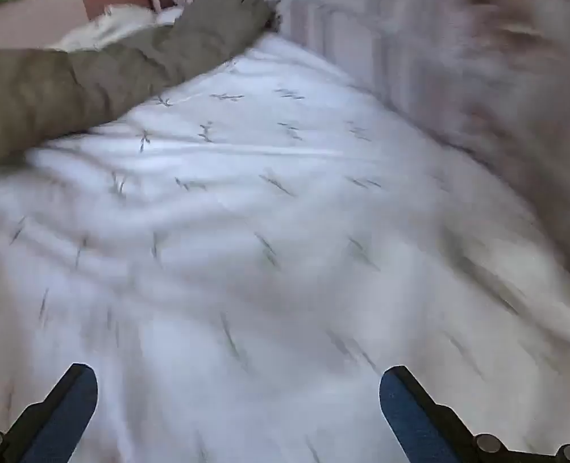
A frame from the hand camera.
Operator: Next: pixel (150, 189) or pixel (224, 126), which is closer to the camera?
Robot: Pixel (150, 189).
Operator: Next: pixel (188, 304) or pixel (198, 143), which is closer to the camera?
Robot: Pixel (188, 304).
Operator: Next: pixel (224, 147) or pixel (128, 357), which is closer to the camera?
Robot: Pixel (128, 357).
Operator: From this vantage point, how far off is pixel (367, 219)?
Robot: 18.7 centimetres.
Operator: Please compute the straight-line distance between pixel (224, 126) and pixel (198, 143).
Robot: 2.6 centimetres.
